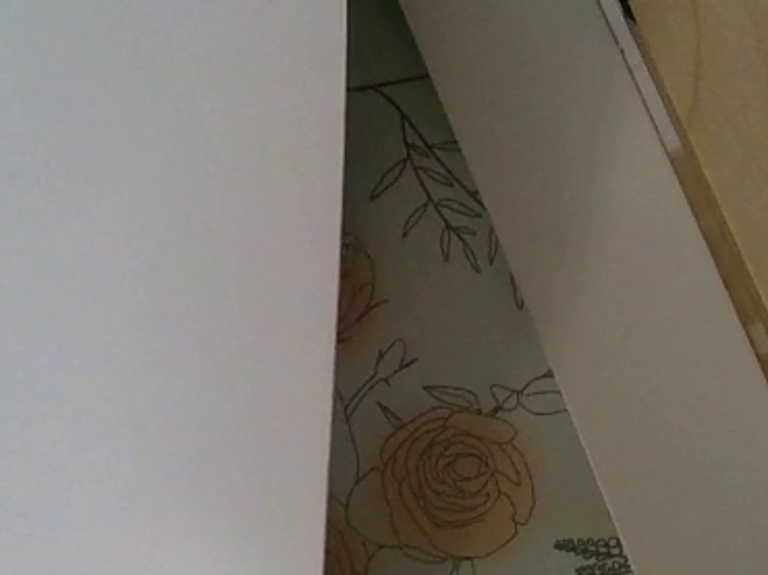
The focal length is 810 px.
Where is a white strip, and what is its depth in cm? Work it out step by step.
Pixel: (611, 474)
Opposite edges: (575, 425), (751, 351)
Size in the image = sqrt((751 - 575)^2 + (425 - 351)^2) = 191 px
Physical size: about 2.6 cm
Depth = focal length * physical size / size in the image = 810 * 2.6 / 191 = 11.0 cm
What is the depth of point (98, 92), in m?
0.159
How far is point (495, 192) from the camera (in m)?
0.126
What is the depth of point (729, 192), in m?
0.110
